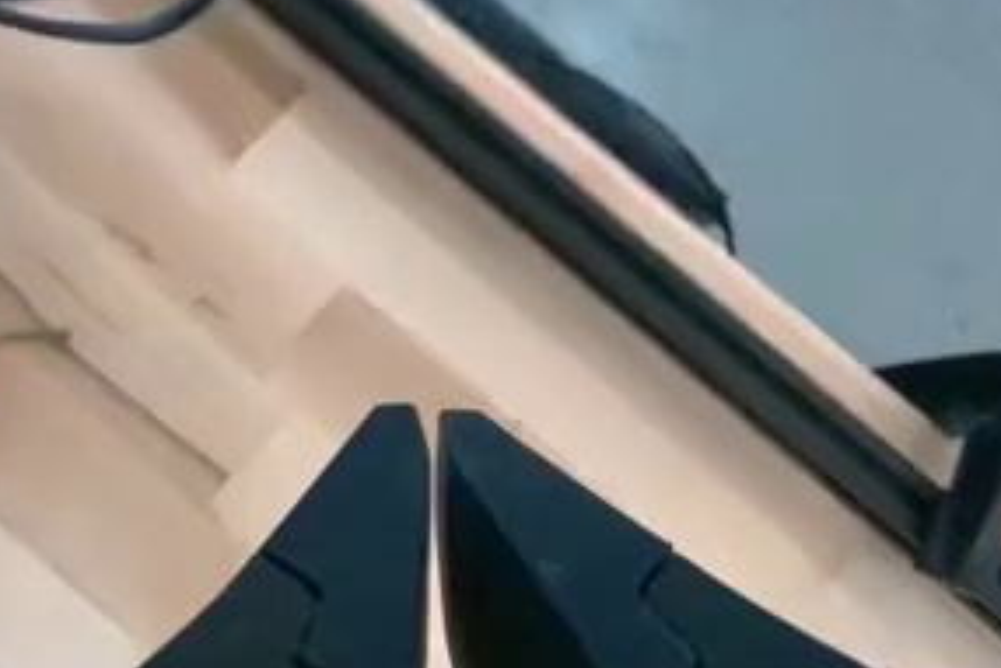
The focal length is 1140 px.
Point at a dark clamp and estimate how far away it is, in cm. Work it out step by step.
Position in the image: (974, 449)
Opposite edges: (956, 354), (1000, 570)
Apparent span = sqrt((1000 - 956)^2 + (570 - 354)^2) = 220 px
Actual span: about 7.5 cm
Distance from the camera = focal length * actual span / apparent span = 1140 * 7.5 / 220 = 38.9 cm
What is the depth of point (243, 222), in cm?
38.5
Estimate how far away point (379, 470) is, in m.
0.09
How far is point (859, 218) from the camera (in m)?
1.33
